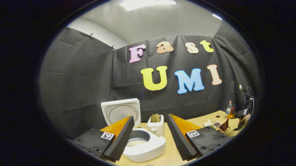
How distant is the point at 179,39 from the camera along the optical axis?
92.7 centimetres

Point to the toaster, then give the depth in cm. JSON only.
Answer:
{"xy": [156, 125], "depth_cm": 45.8}

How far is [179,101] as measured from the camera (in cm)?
82.3

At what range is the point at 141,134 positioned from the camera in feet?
1.41

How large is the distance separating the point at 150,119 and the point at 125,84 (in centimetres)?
69.1

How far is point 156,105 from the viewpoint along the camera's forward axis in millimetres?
898

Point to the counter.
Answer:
(171, 154)

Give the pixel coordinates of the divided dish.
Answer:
[212,124]

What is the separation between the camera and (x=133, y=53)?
112.2 cm

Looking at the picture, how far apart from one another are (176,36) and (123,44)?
253.0 cm

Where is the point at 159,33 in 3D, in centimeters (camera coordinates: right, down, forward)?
(45.9, -223.0, 219.4)

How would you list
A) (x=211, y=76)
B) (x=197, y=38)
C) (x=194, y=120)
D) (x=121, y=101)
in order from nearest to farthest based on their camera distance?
1. (x=121, y=101)
2. (x=194, y=120)
3. (x=211, y=76)
4. (x=197, y=38)

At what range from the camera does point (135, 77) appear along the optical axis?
40.45 inches

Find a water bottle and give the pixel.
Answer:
[229,108]

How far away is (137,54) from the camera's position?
110.4 cm

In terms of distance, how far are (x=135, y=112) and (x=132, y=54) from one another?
3.414 feet

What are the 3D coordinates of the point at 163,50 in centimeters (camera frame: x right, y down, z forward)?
(22.2, -57.7, 98.0)

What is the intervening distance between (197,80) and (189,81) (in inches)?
4.40

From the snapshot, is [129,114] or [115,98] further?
[115,98]

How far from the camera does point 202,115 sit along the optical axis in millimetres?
674

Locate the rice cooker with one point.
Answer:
(143, 144)

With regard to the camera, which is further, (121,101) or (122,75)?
(122,75)
